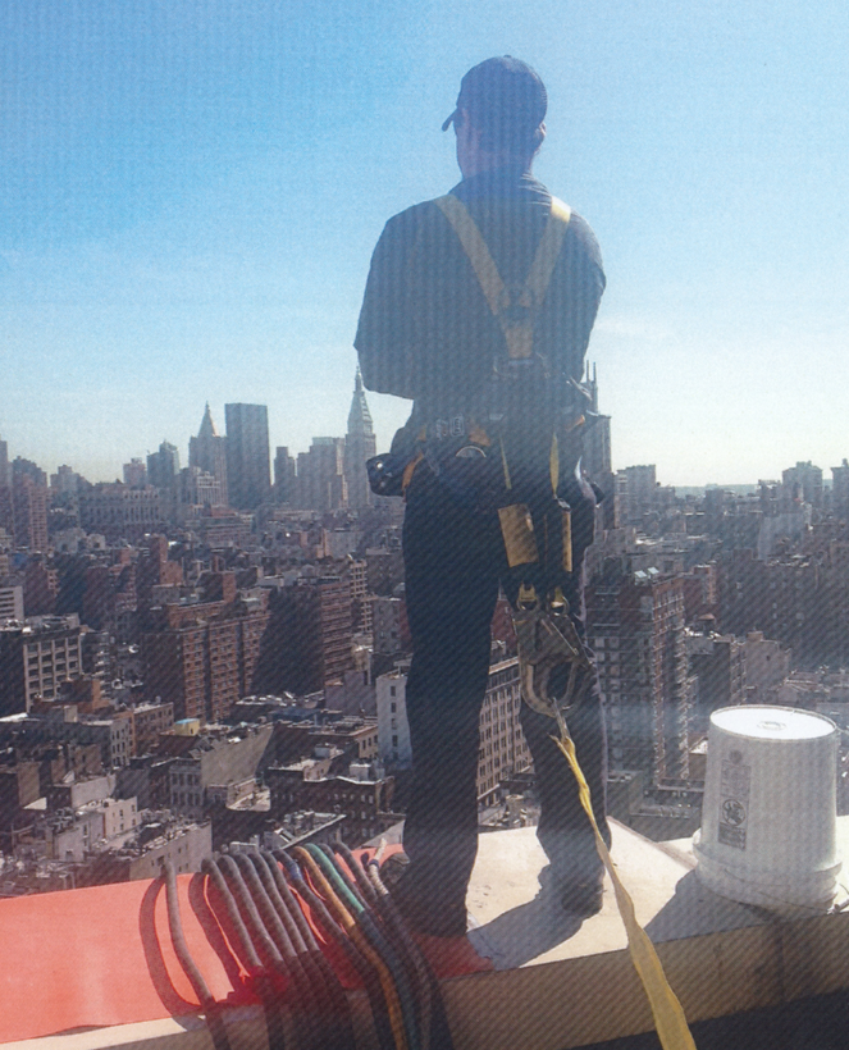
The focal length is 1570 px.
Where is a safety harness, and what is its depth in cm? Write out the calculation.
Location: (537, 485)
Endpoints: (456, 197), (552, 716)
Span in pixels = √((552 − 456)² + (716 − 197)²) = 528 px
Actual span ≈ 104.9 cm
Distance = focal length × actual span / span in pixels = 1570 × 104.9 / 528 = 311.9 cm
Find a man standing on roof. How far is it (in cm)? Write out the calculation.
Location: (484, 453)
Endpoints: (459, 934), (484, 63)
Span in pixels = √((484 − 459)² + (934 − 63)²) = 871 px
Actual span ≈ 177.3 cm
Distance = focal length × actual span / span in pixels = 1570 × 177.3 / 871 = 319.6 cm
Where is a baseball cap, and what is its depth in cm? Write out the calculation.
Location: (502, 97)
Endpoints: (459, 95), (547, 99)
Span in pixels = √((547 − 459)² + (99 − 95)²) = 88 px
Actual span ≈ 18.3 cm
Distance = focal length × actual span / span in pixels = 1570 × 18.3 / 88 = 326.5 cm
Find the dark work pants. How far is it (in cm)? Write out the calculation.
Location: (456, 703)
Endpoints: (425, 469), (464, 930)
Span in pixels = √((464 − 425)² + (930 − 469)²) = 463 px
Actual span ≈ 94.1 cm
Distance = focal length × actual span / span in pixels = 1570 × 94.1 / 463 = 319.1 cm
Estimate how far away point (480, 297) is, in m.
3.181
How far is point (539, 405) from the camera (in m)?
3.166
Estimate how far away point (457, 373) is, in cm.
319.8
